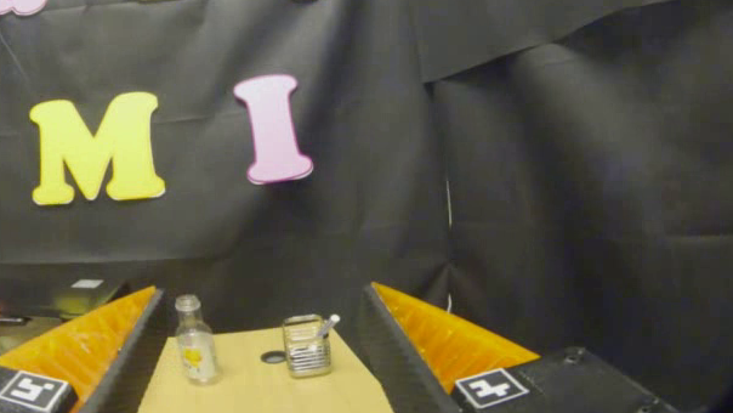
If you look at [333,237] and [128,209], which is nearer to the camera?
[128,209]

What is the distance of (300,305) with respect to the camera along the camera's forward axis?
1.028m

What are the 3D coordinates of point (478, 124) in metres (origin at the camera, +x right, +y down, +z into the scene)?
(0.296, -0.222, 0.960)

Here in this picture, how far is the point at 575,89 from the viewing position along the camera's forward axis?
2.279 ft

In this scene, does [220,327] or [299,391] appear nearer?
[299,391]

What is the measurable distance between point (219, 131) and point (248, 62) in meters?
0.225

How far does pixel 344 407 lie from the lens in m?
0.543

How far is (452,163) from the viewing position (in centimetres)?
107.7

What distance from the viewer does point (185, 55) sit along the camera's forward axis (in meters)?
0.845

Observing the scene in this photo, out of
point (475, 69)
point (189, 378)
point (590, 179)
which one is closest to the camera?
point (189, 378)

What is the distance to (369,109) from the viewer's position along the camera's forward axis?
40.82 inches

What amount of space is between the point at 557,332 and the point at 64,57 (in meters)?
1.445

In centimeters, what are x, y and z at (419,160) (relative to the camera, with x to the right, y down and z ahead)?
(15.0, -13.9, 108.7)

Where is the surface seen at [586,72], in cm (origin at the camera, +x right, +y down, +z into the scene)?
(46.6, -26.6, 66.1)

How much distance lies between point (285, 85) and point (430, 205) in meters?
0.548

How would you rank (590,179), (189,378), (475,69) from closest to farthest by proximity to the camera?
(189,378) → (590,179) → (475,69)

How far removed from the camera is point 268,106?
93.4 cm

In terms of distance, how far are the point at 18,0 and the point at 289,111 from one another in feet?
2.863

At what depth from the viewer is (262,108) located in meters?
0.928

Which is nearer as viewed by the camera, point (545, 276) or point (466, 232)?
point (545, 276)

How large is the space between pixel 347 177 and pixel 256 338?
20.36 inches

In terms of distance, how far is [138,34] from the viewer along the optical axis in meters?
0.781

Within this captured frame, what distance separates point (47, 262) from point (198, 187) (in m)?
0.467
